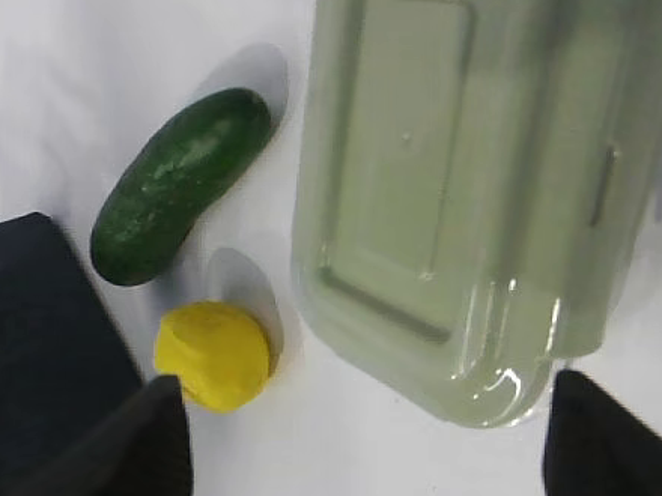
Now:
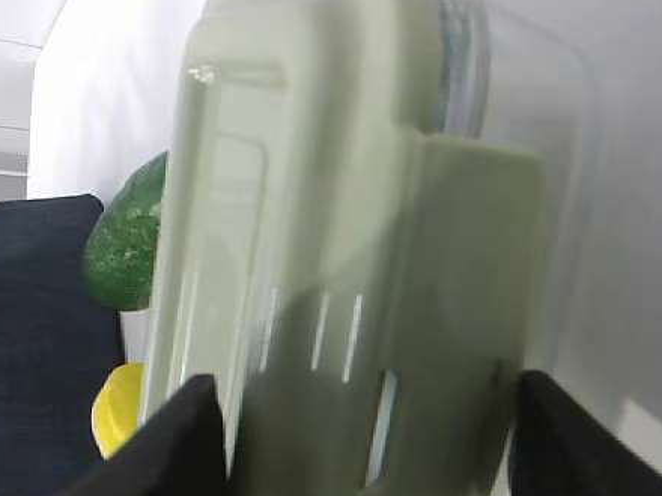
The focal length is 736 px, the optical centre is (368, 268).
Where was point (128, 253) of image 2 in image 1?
[152, 214]
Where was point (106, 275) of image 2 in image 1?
[126, 245]
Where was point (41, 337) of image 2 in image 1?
[48, 336]
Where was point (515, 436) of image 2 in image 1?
on the gripper
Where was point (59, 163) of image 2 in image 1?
out of view
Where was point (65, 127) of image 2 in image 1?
out of view
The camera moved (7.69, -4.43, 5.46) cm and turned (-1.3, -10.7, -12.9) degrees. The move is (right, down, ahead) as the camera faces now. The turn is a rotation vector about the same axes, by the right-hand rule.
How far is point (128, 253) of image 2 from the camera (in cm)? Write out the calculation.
Match in image 1: (152, 214)
Lens distortion: small
Without the rotation = (152, 214) rotated by (1.3, 10.7, 12.9) degrees = (312, 169)
Parallax in x = 312 - 128 = 184 px
Pixels from centre = 312 - 368 = -56 px
Depth = (focal length * move right - pixels from centre * move ahead) / parallax = (736 * 7.69 - (-56) * 5.46) / 184 = (5659.84 - (-305.76)) / 184 = 5965.6 / 184 = 32.4 cm
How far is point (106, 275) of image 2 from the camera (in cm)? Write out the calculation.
Match in image 1: (126, 245)
Lens distortion: small
Without the rotation = (126, 245) rotated by (1.3, 10.7, 12.9) degrees = (282, 193)
Parallax in x = 282 - 106 = 176 px
Pixels from centre = 282 - 368 = -86 px
Depth = (focal length * move right - pixels from centre * move ahead) / parallax = (736 * 7.69 - (-86) * 5.46) / 176 = (5659.84 - (-469.56)) / 176 = 6129.4 / 176 = 34.8 cm
